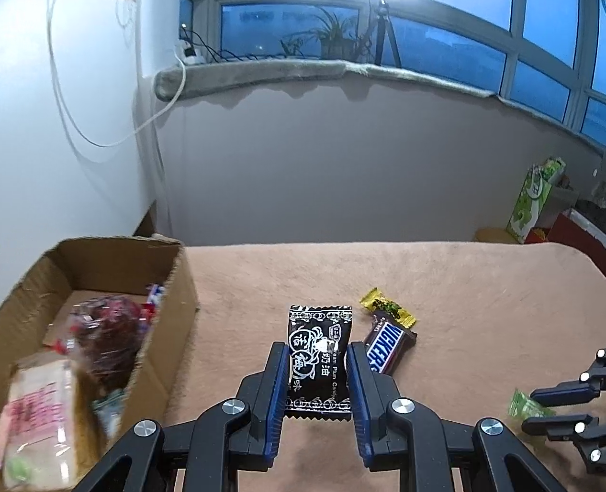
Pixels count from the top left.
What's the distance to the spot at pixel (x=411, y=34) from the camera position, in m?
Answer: ~1.101 m
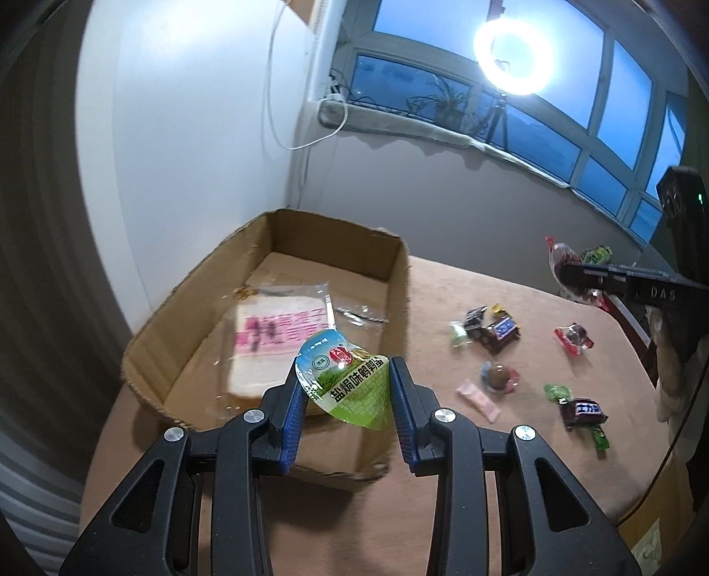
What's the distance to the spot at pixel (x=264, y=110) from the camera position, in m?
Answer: ~0.372 m
